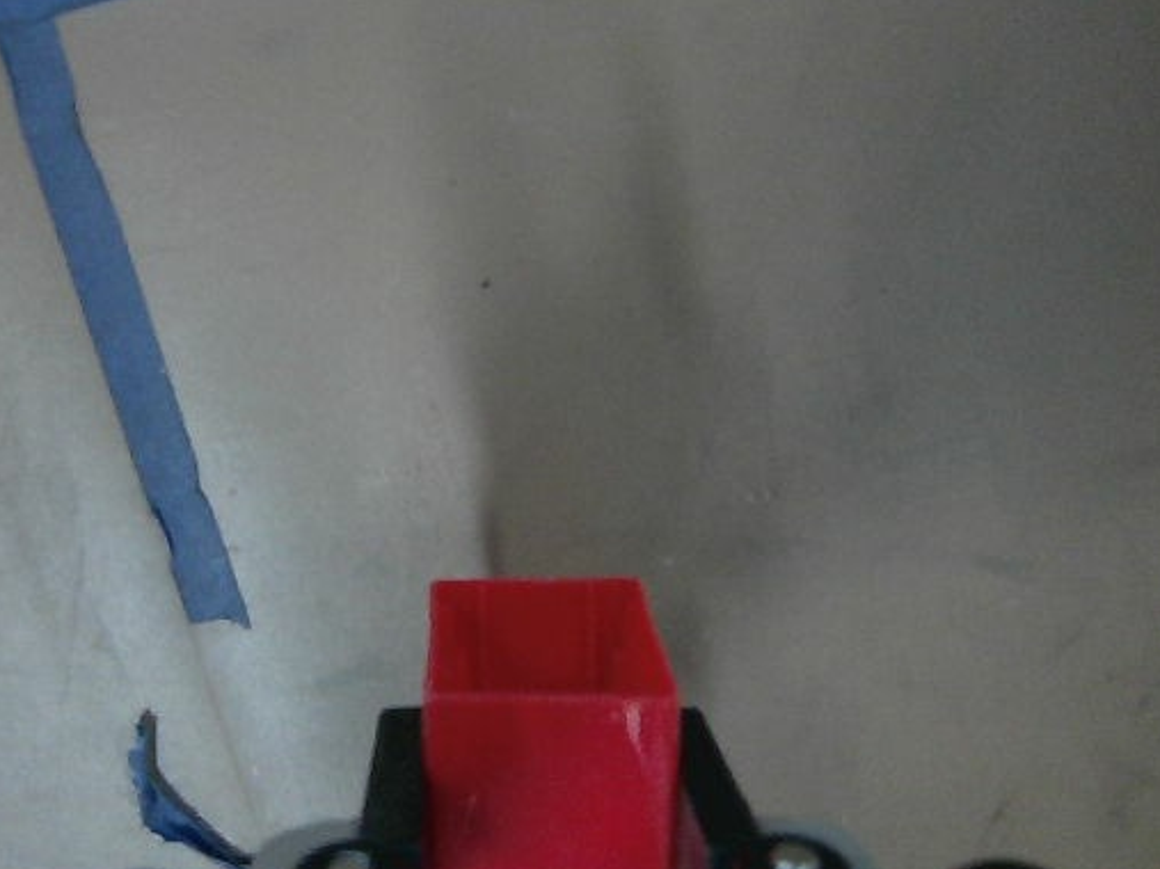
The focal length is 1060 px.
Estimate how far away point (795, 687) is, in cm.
18.4
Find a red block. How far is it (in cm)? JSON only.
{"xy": [552, 712], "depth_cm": 12.8}
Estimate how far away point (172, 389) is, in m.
0.17
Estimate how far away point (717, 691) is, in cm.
18.4
